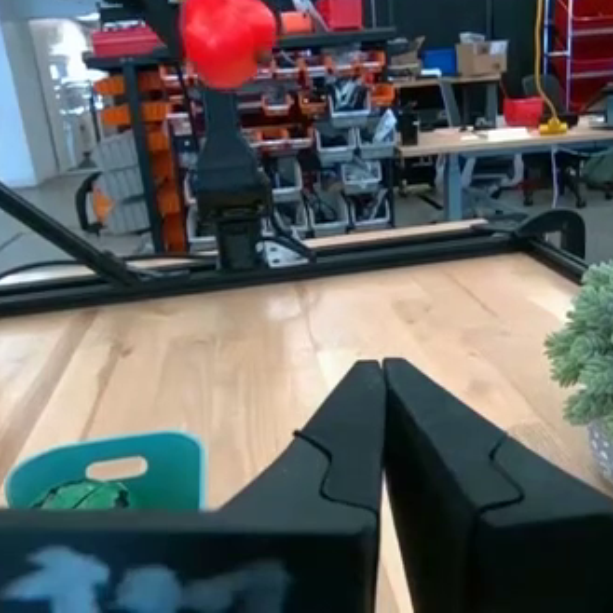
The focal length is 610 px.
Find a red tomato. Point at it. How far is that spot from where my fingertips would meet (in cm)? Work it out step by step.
Where the fingertips would meet: at (378, 382), depth ~ 10.9 cm
Red tomato: at (228, 19), depth ~ 34.0 cm
Forward = object depth - fingertip depth = 34.0 - 10.9 = 23.1 cm
Right of the fingertips ~ -6.2 cm
Down from the fingertips ~ -16.5 cm
Distance = sqrt(forward**2 + right**2 + down**2) = sqrt(23.1**2 + (-6.2)**2 + (-16.5)**2) = 29.1 cm
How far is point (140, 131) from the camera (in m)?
2.406
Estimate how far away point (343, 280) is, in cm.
72.5
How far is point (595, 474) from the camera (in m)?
0.358
